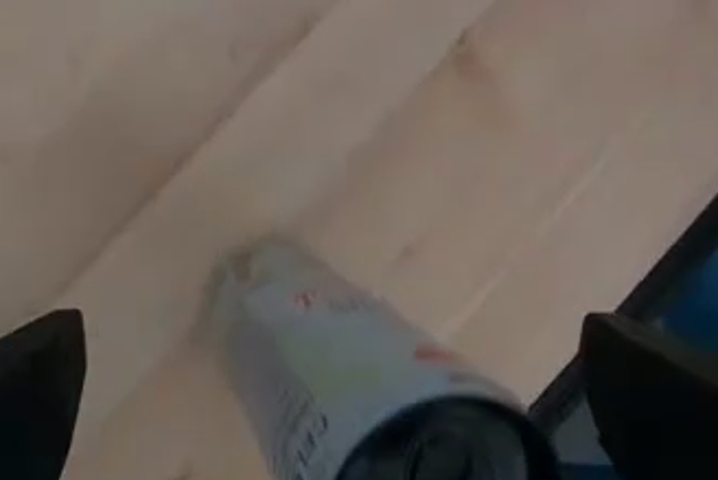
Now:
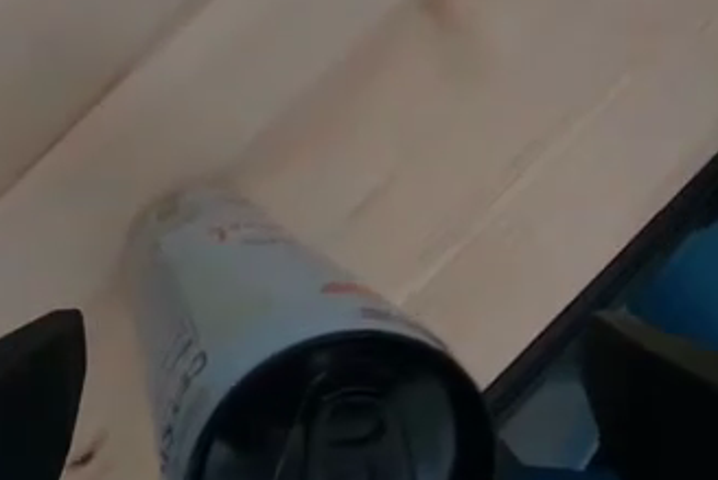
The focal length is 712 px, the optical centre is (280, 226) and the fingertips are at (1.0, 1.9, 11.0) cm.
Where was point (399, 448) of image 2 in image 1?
out of view
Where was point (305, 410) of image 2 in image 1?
[409, 461]
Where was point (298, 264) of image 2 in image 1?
[385, 330]
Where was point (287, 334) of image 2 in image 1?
[392, 399]
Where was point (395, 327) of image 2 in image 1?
[475, 387]
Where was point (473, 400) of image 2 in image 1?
[541, 445]
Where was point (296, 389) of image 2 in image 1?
[402, 444]
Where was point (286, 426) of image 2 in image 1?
[396, 475]
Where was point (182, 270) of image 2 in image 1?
[283, 338]
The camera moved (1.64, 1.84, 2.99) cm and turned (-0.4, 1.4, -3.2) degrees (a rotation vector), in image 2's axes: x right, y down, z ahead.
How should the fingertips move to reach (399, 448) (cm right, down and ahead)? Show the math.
In image 1: out of view, so can't triangulate
Depth by eye ≈ 12.3 cm
Right of the camera = (x - centre x) · depth / focal length = (399 - 280) · 12.3 / 712 = 2.1 cm
Down from the camera = (y - centre y) · depth / focal length = (448 - 226) · 12.3 / 712 = 3.8 cm
Offset = (right, down, depth) - fingertips = (2.1, 3.8, 12.3) - (1.0, 1.9, 11.0) = (1.1, 1.9, 1.3) cm
Would closing now pinch that exact spot? no
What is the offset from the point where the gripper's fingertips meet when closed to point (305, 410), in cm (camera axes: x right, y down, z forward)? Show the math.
In image 1: (409, 461)
Lens distortion: small
With the camera's turn undone = (409, 461) rotated by (0.4, -1.4, 3.2) degrees = (378, 461)
Parallax in x = 378 - 305 = 73 px
Pixels from centre = 378 - 280 = 98 px
Depth = (focal length · move right - pixels from centre · move ahead) / parallax = (712 · 1.64 - 98 · 2.99) / 73 = (1167.68 - 293.02) / 73 = 874.66 / 73 = 12.0 cm
Right of the camera = (x - centre x) · depth / focal length = (305 - 280) · 12.0 / 712 = 0.4 cm
Down from the camera = (y - centre y) · depth / focal length = (410 - 226) · 12.0 / 712 = 3.1 cm
Offset = (right, down, depth) - fingertips = (0.4, 3.1, 12.0) - (1.0, 1.9, 11.0) = (-0.6, 1.2, 1.0) cm
Would closing now pinch that exact spot? maybe
